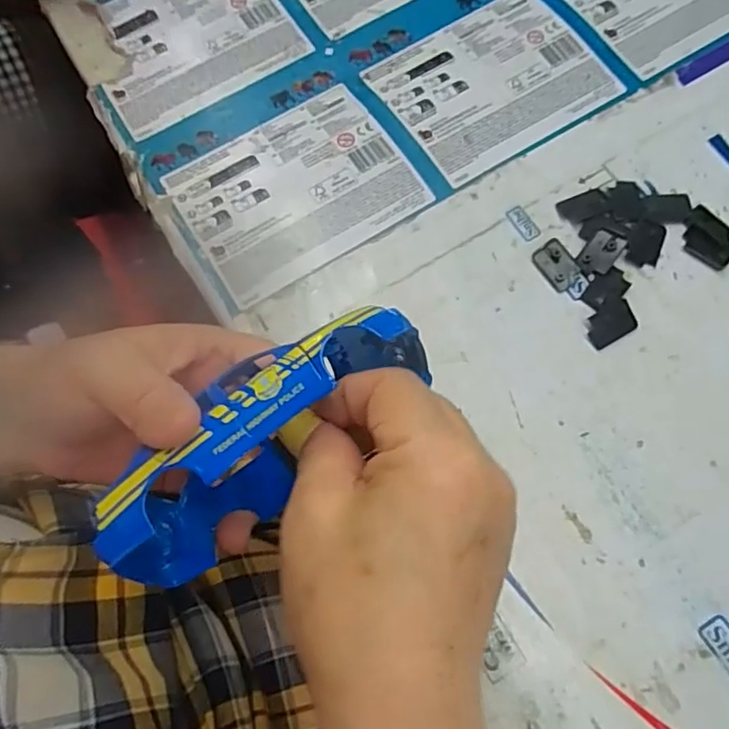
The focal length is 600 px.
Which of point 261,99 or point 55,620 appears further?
point 261,99

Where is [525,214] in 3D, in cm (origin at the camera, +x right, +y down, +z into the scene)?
(9.4, -8.8, 35.3)

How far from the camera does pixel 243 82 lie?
1.315 ft

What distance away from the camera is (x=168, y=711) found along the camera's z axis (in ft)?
0.805

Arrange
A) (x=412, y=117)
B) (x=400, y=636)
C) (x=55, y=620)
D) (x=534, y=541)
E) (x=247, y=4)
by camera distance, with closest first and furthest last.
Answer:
1. (x=400, y=636)
2. (x=55, y=620)
3. (x=534, y=541)
4. (x=412, y=117)
5. (x=247, y=4)

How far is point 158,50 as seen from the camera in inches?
16.07

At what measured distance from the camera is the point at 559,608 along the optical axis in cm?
28.6

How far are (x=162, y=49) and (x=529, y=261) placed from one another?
0.934 feet

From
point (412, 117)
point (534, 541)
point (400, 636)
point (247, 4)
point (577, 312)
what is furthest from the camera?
point (247, 4)

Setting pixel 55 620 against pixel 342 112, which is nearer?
pixel 55 620

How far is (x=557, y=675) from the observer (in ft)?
0.908

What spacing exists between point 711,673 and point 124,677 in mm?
256

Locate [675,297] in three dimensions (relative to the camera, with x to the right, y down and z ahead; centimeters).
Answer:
(17.3, -3.7, 33.6)

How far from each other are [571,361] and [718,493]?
9.5cm

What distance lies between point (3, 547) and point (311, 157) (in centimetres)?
26.8

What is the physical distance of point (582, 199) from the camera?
0.354m

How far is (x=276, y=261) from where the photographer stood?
0.352 meters

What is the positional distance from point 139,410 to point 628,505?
0.235 m

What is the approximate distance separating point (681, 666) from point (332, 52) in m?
0.404

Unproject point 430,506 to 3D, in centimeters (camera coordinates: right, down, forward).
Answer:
(1.8, 3.9, 16.5)

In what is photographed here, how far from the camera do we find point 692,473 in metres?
0.304

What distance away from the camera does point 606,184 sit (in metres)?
0.357

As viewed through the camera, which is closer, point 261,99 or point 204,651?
point 204,651
